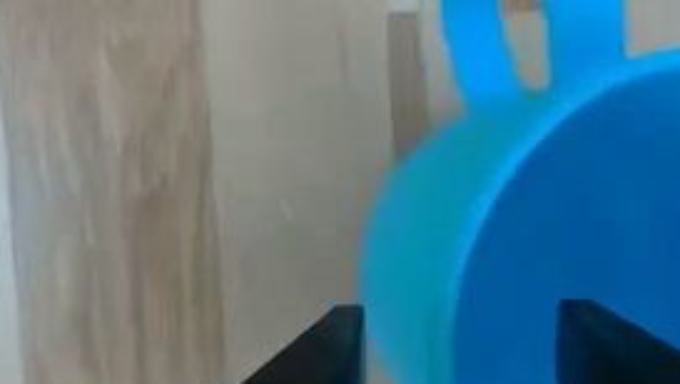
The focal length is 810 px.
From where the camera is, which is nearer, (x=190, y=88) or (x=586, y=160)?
(x=586, y=160)

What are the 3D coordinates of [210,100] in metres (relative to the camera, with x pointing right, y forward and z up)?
(-0.030, 0.194, 0.022)

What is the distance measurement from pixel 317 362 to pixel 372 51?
12.5 cm

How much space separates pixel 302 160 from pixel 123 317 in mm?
56

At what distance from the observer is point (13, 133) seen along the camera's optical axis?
188 millimetres

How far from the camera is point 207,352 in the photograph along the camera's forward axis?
196 millimetres

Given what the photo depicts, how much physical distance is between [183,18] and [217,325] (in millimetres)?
73

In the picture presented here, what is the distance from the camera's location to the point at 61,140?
0.19m

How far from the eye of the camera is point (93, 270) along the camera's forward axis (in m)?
0.19

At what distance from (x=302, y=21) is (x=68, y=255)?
0.256ft

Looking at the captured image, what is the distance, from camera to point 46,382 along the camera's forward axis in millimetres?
191

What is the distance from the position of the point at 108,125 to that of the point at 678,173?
12.6 cm

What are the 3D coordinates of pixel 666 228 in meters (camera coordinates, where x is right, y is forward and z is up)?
(0.067, 0.163, -0.007)

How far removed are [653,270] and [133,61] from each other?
126 mm

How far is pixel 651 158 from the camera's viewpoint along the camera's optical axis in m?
0.16

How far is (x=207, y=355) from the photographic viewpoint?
19.6 centimetres

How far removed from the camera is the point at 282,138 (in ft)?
0.65

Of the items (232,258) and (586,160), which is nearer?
(586,160)

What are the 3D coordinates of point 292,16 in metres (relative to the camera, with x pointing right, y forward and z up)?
(-0.011, 0.196, 0.042)

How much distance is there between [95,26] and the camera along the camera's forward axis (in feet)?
0.62
